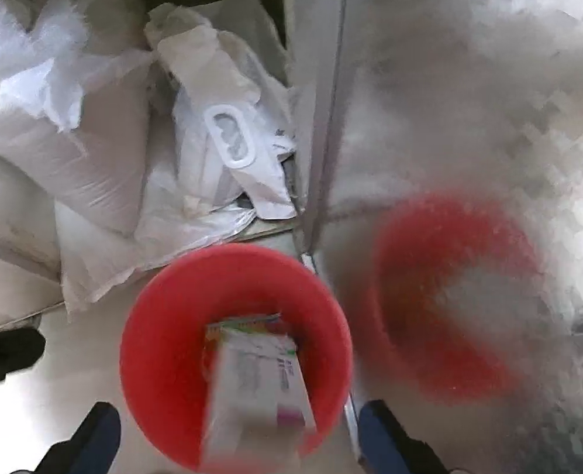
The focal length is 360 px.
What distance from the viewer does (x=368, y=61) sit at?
156 millimetres

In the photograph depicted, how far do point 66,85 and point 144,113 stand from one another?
0.145 m

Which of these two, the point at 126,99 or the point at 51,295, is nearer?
the point at 126,99

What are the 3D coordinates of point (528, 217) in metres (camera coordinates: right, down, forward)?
(0.071, -0.010, 0.090)

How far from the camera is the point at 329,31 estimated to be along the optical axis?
0.557 feet

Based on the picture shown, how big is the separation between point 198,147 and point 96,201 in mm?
133

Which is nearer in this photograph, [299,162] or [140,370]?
[140,370]

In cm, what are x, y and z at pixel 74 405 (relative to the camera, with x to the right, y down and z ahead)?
(-37.8, 28.3, 48.5)

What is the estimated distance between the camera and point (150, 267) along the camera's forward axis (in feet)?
1.402

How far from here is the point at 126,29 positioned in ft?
0.778

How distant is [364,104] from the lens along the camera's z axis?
7.08 inches

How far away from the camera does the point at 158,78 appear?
13.45 inches

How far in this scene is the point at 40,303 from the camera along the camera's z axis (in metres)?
0.484

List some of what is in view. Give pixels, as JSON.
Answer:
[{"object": "white carton", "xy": [258, 384]}]

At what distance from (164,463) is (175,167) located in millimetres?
458

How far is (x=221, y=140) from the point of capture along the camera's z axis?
34.6cm

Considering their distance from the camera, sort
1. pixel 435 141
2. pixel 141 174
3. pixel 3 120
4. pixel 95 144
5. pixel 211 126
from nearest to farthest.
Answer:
1. pixel 435 141
2. pixel 3 120
3. pixel 95 144
4. pixel 211 126
5. pixel 141 174

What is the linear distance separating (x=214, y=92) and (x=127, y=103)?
0.080m
